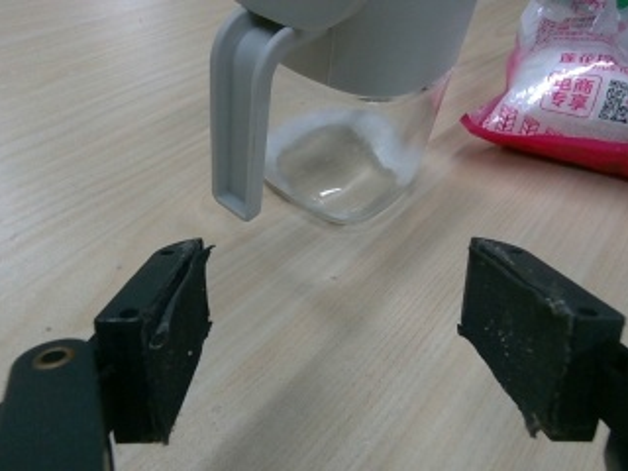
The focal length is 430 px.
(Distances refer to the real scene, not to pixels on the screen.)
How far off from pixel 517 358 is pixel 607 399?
0.016 meters

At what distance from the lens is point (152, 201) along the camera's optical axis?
0.199 meters

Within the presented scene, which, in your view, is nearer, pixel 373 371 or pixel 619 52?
pixel 373 371

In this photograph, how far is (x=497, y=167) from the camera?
0.802 ft

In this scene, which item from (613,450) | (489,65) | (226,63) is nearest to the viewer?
(613,450)

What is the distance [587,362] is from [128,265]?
159 mm

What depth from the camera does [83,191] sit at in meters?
0.198

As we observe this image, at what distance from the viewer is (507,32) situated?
0.382 meters

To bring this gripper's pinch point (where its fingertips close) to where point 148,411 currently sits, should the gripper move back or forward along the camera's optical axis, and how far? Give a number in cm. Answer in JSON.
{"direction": "back", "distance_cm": 4.4}

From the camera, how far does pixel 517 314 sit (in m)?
0.081

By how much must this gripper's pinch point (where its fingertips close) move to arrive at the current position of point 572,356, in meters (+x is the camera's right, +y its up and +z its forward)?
(0.035, -0.012, -0.045)

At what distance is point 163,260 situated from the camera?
0.087 meters

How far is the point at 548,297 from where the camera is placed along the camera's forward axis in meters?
0.074

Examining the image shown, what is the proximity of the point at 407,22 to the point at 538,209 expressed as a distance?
0.139 m

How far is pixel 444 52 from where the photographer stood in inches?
5.86

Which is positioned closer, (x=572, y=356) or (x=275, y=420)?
(x=572, y=356)

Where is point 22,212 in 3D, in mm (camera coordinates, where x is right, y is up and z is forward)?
(-131, 10, 186)

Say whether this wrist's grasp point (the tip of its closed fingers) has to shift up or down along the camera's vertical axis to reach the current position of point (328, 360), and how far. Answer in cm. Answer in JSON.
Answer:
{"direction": "down", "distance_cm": 3.8}

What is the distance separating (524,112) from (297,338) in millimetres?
176

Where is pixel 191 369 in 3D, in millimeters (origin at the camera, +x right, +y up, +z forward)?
(-25, -28, 87)

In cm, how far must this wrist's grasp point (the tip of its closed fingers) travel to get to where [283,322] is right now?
5.9

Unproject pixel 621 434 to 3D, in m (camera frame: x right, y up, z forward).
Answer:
(0.045, -0.029, 0.063)

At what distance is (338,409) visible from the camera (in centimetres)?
14.4

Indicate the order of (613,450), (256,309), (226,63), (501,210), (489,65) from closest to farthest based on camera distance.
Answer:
(613,450) → (226,63) → (256,309) → (501,210) → (489,65)

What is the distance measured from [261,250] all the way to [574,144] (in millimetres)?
177

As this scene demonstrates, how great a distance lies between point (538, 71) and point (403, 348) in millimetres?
179

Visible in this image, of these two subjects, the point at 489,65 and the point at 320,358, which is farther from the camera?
the point at 489,65
